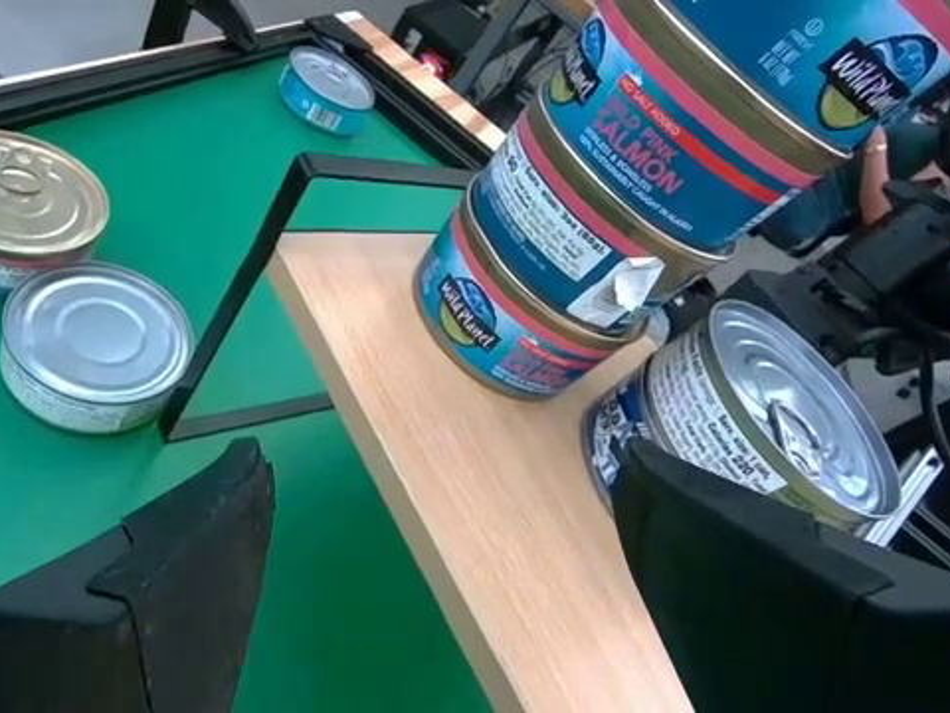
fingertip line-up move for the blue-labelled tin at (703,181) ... 3.1 inches right, then 1.7 inches up.
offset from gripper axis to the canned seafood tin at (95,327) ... 5.9 inches left, then 1.4 inches down.
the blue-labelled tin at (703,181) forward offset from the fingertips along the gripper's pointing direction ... 3.3 inches.
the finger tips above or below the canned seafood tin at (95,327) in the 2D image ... Below.
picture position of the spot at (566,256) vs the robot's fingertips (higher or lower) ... Higher.
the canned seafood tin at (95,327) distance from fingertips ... 10.0 inches.
